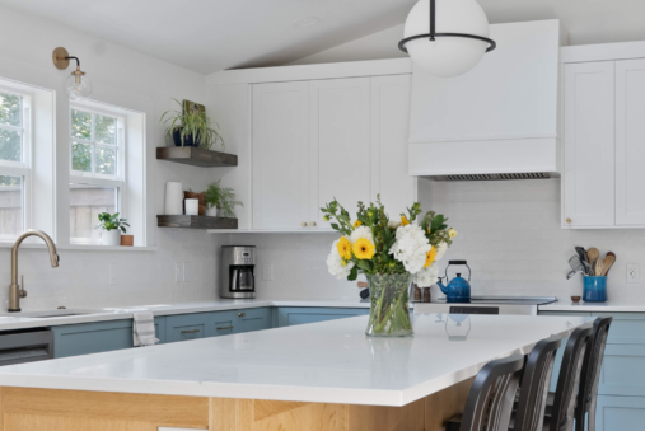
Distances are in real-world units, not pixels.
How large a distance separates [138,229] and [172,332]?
103 cm

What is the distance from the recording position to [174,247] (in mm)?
6133

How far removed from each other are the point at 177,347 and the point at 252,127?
12.6 feet

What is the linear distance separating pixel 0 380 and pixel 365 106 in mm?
4309

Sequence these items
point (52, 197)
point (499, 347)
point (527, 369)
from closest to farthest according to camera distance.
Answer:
point (527, 369)
point (499, 347)
point (52, 197)

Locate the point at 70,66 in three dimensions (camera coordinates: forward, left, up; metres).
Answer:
(5.20, 1.39, 0.82)

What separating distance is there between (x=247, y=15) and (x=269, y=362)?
3.79m

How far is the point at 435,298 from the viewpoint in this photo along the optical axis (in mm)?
5954

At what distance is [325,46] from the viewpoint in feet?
21.5

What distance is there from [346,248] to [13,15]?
106 inches

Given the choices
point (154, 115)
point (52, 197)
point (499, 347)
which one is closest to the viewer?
point (499, 347)

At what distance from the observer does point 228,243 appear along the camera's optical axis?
6731 mm

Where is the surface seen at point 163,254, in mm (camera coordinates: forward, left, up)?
(6008, 1041, -265)

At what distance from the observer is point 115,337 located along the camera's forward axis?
178 inches

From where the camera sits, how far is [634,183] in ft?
17.6

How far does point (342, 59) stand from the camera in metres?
6.55

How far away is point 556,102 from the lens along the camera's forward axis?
545 cm

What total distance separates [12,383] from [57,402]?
0.11m

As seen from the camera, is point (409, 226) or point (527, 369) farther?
point (409, 226)

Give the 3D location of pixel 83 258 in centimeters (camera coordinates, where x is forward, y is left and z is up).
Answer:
(524, 136, -25)

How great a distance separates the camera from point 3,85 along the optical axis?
4806 millimetres

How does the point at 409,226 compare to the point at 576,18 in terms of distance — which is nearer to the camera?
the point at 409,226

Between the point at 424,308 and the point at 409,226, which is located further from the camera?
the point at 424,308
